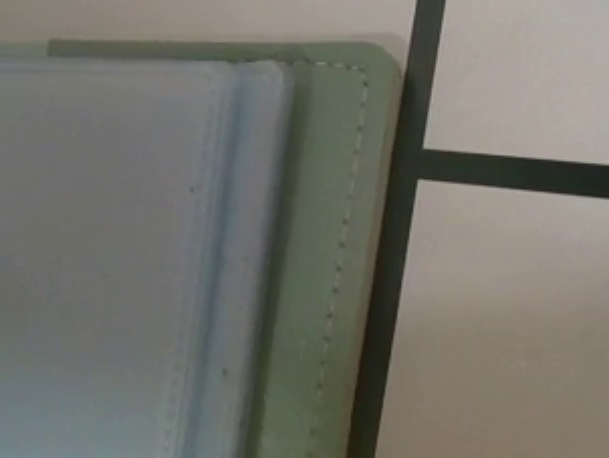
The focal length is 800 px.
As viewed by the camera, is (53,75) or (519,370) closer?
(519,370)

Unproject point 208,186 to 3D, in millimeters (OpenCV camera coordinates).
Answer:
(-13, -6, 107)

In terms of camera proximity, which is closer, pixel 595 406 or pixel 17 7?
pixel 595 406

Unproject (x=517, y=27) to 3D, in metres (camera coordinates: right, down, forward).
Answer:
(0.026, -0.025, 0.098)

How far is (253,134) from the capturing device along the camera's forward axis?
0.346 feet

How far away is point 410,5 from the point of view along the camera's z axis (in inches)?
4.12

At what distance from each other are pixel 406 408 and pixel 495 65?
0.044 meters

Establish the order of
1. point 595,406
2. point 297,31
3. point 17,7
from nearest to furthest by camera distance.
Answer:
point 595,406 → point 297,31 → point 17,7

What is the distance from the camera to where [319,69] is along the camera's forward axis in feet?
0.349

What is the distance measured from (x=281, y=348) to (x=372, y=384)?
0.042ft

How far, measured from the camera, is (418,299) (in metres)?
0.100

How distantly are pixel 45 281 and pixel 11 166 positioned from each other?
1.9cm

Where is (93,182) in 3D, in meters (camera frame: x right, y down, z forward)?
(-0.030, -0.007, 0.115)

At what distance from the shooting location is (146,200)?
111 millimetres

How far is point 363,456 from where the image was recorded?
100 mm

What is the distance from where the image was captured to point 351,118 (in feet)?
0.341

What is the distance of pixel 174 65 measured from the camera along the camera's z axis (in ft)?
0.368

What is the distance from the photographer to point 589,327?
3.57 inches

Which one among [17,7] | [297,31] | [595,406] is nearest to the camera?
[595,406]

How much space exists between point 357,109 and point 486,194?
0.79 inches

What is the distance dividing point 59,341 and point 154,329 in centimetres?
1.6
